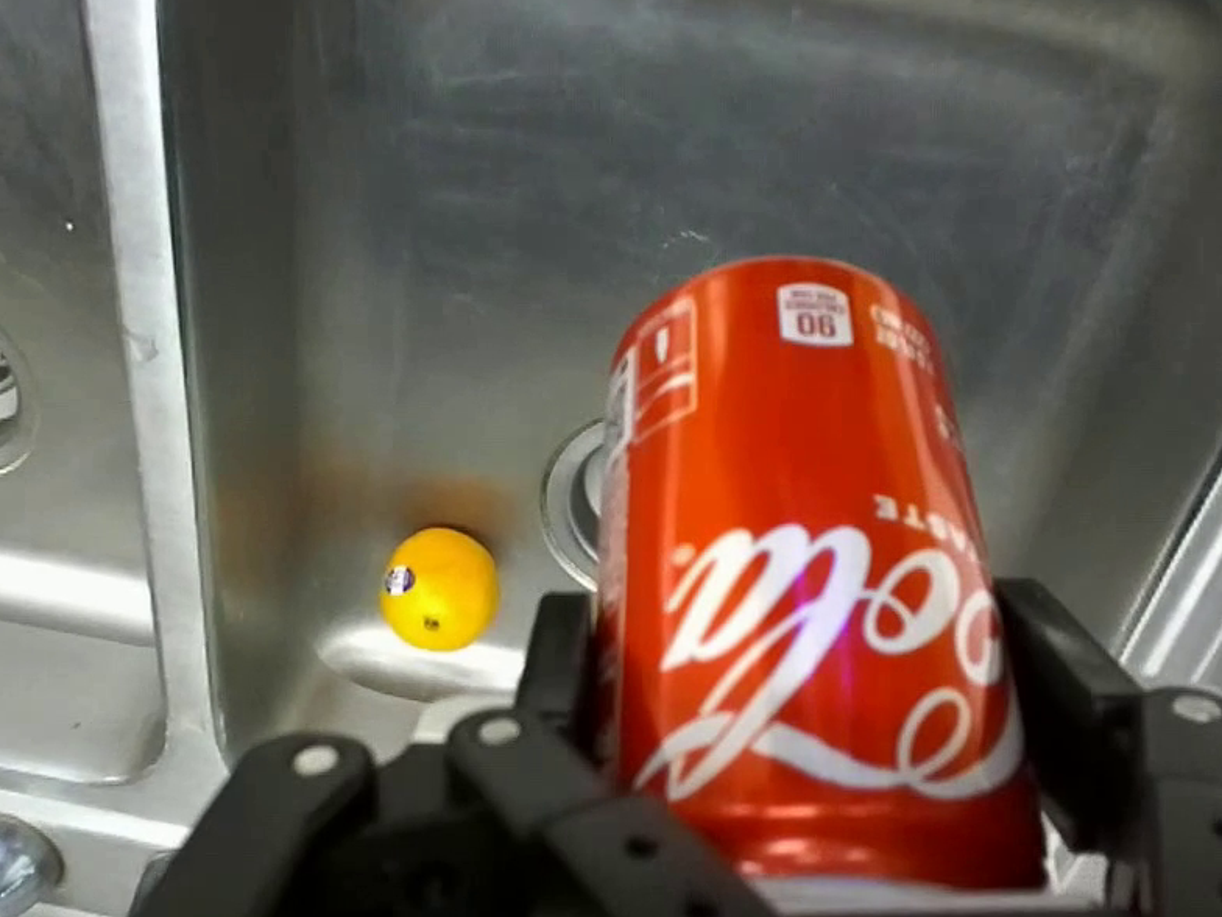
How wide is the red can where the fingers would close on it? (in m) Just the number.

0.051

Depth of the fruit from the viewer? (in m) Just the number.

0.550

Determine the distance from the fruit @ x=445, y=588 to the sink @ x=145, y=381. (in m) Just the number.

0.184

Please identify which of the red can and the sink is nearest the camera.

red can

